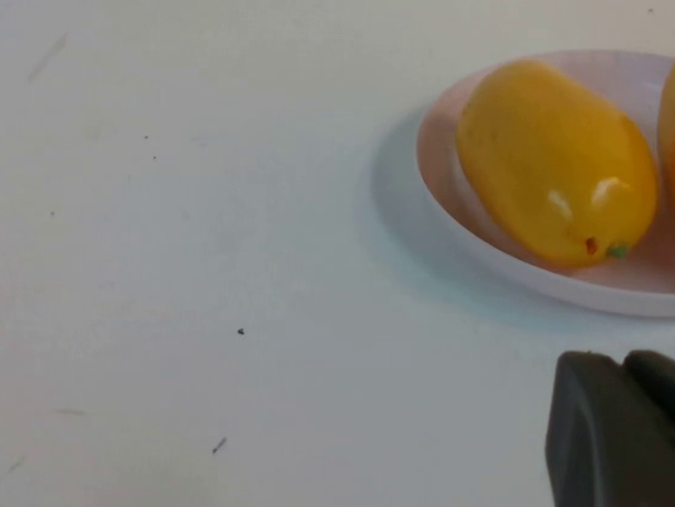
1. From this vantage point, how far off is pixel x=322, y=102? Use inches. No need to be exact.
16
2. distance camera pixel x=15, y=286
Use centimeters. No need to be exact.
31
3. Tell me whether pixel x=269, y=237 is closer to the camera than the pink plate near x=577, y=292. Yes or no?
no
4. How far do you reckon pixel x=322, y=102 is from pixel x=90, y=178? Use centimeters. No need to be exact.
13
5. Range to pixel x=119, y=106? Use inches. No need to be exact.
16
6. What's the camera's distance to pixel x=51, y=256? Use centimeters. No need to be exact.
32
